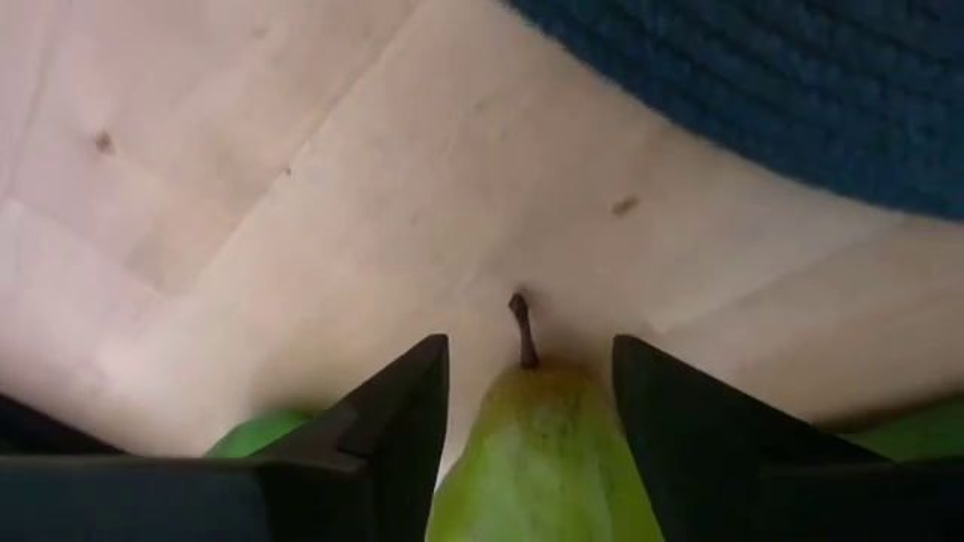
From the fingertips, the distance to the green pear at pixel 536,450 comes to 0.021 m.
